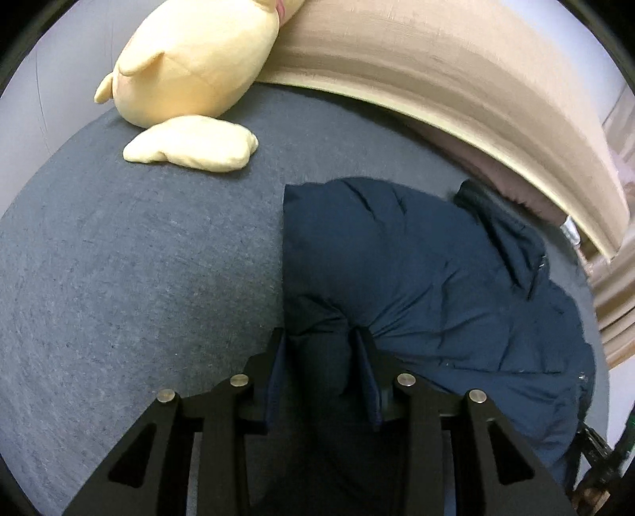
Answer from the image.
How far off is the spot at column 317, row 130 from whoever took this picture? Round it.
0.25 meters
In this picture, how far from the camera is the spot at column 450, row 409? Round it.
0.06 meters
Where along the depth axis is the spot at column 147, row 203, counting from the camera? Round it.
0.14 meters
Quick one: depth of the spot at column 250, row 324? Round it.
0.12 meters
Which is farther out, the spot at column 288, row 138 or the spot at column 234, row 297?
the spot at column 288, row 138
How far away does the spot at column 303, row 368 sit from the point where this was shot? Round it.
0.11 meters
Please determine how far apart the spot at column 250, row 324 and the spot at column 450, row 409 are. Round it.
0.10 meters
